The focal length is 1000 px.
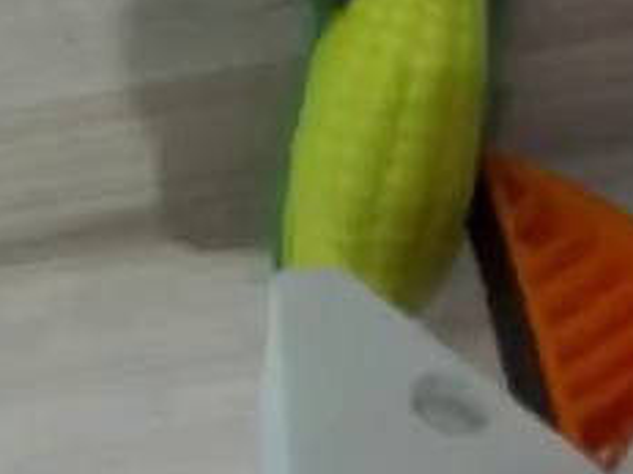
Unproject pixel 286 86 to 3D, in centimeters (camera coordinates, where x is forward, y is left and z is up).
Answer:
(18.7, 0.6, 2.8)

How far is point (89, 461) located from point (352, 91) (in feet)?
0.394

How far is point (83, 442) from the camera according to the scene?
0.784 feet

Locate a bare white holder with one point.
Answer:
(349, 393)

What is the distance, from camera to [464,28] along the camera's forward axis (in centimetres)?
17.8

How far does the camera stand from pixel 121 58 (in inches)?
7.11

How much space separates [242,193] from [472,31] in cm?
5.5

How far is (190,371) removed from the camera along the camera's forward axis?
22.9cm

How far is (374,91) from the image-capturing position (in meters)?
0.178

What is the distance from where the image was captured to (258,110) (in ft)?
0.623

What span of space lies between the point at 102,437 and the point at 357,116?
0.108 metres

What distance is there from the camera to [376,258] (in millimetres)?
184

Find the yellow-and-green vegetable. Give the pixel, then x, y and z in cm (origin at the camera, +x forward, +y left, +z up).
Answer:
(393, 100), at (17.8, -1.3, 2.4)

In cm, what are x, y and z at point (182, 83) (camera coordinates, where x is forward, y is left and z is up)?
(18.5, 2.5, 2.9)

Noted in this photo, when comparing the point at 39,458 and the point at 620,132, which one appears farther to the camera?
the point at 39,458

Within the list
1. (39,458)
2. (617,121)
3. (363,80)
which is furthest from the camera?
(39,458)

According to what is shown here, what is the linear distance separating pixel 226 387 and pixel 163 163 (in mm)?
63

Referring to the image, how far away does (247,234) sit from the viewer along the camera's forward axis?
0.680 ft
